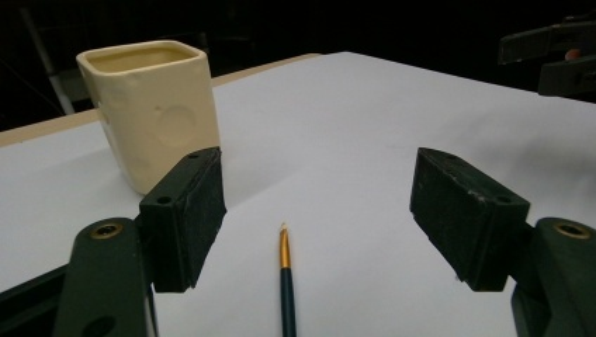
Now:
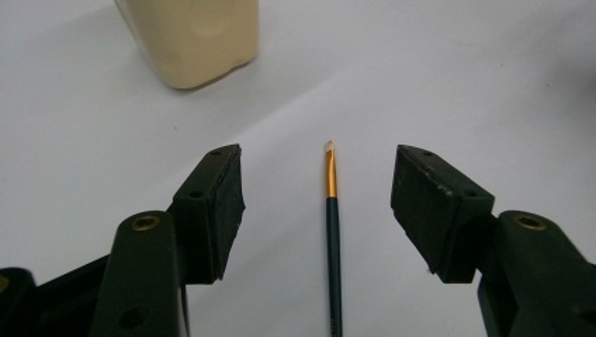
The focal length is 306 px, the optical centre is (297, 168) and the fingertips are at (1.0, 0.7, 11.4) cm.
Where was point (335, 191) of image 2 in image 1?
[289, 262]
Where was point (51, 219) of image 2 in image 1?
out of view
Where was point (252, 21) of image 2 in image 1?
[212, 138]
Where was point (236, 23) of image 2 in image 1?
[199, 138]
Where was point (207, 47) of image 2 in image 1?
[174, 156]
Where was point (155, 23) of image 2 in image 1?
[130, 133]
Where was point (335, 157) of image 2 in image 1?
[288, 235]
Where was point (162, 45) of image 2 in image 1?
[135, 153]
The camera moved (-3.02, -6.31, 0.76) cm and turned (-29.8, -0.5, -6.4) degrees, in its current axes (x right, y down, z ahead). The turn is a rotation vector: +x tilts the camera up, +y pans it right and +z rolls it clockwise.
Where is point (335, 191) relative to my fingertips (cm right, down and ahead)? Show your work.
Same point in image 1: (289, 262)
Lens distortion: small
With the camera's turn undone = (289, 262) rotated by (29.8, 0.5, 6.4) degrees = (291, 98)
Disparity in y = 98 - 191 = -93 px
Pixels from centre = 98 - 168 = -70 px
Depth = (focal length × move down - pixels from centre × move ahead) / disparity = (306 × (-6.31) - (-70) × 0.76) / (-93) = (-1930.86 - (-53.2)) / (-93) = -1877.66 / (-93) = 20.2 cm
Right of the camera = (x - centre x) × depth / focal length = (335 - 297) × 20.2 / 306 = 2.5 cm
Down from the camera = (y - centre y) × depth / focal length = (191 - 168) × 20.2 / 306 = 1.5 cm
Offset = (right, down, depth) - fingertips = (2.5, 1.5, 20.2) - (1.0, 0.7, 11.4) = (1.5, 0.8, 8.8) cm
Would closing now pinch that exact spot? no
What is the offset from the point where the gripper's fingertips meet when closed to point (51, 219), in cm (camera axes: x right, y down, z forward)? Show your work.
Same point in image 1: out of view, so can't triangulate
Depth by eye ≈ 18.4 cm
Right of the camera ≈ -15.0 cm
Down from the camera ≈ 3.1 cm
Offset = (right, down, depth) - fingertips = (-15.0, 3.1, 18.4) - (1.0, 0.7, 11.4) = (-16.0, 2.4, 7.0) cm
Would closing now pinch that exact spot? no
